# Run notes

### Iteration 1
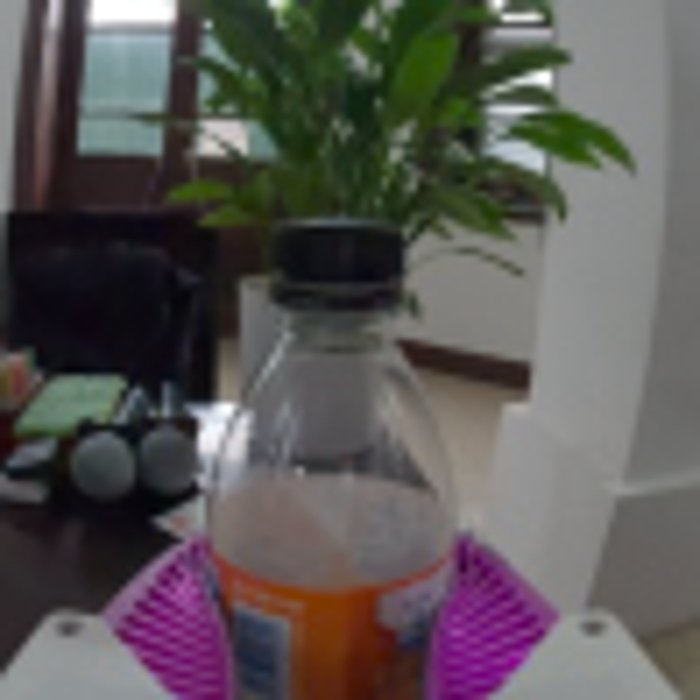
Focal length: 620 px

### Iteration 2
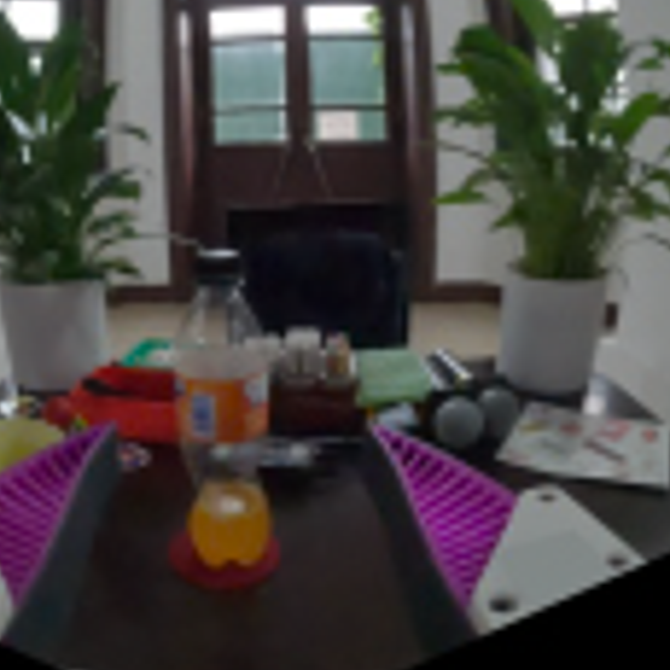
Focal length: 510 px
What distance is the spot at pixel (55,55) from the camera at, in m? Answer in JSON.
{"value_m": 0.46}

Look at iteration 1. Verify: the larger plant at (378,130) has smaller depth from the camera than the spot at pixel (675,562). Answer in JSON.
{"value": true}

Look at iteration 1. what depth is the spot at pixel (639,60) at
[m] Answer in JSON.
{"value_m": 0.99}

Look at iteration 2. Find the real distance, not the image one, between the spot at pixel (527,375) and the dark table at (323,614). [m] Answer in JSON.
{"value_m": 0.45}

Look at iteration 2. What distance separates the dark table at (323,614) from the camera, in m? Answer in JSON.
{"value_m": 0.33}

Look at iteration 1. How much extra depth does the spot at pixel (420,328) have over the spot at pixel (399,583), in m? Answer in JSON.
{"value_m": 3.52}

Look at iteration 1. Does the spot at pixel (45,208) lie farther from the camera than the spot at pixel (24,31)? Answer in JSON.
{"value": true}

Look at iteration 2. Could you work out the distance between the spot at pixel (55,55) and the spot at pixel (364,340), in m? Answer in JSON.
{"value_m": 0.81}

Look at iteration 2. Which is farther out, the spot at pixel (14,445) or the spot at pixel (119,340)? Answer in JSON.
{"value": "spot at pixel (119,340)"}

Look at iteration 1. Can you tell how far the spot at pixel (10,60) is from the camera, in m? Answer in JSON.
{"value_m": 2.85}

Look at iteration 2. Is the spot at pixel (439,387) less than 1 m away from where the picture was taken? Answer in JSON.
{"value": true}

